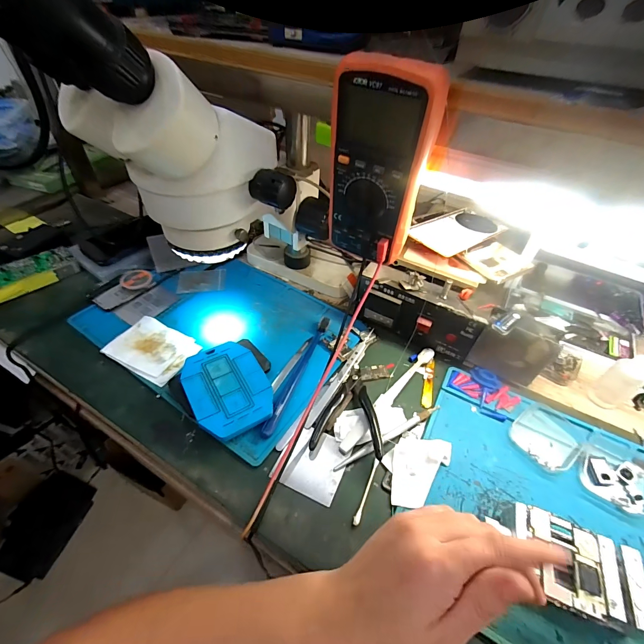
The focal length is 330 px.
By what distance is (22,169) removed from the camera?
639 mm

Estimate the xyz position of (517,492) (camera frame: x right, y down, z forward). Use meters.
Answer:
(0.197, 0.171, 0.335)

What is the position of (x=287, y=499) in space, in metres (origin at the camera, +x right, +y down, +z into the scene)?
(-0.033, 0.171, 0.320)

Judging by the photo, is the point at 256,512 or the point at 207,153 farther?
the point at 256,512

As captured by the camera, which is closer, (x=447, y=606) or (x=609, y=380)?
(x=447, y=606)

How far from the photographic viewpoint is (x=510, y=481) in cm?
34.1

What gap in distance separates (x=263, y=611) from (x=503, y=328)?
340 mm

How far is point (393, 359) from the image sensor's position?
446 mm

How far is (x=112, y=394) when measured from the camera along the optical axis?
38.6 centimetres

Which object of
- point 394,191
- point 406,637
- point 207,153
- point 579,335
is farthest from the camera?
point 579,335

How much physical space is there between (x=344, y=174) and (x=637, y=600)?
1.386 ft

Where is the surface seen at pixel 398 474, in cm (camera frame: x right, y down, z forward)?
(7.8, 15.5, 33.8)

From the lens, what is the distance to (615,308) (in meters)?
0.510

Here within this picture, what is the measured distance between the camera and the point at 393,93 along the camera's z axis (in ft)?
0.833

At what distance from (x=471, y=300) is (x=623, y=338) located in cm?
27.7

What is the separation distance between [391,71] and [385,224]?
12.3 centimetres

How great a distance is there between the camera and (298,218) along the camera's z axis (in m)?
0.439

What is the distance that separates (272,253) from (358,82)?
12.80 inches

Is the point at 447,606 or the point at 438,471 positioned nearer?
the point at 447,606

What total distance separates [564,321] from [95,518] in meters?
1.236

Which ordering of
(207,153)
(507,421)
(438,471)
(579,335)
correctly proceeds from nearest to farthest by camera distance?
(207,153)
(438,471)
(507,421)
(579,335)

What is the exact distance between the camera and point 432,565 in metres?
0.194

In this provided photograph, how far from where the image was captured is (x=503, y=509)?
32.1 centimetres
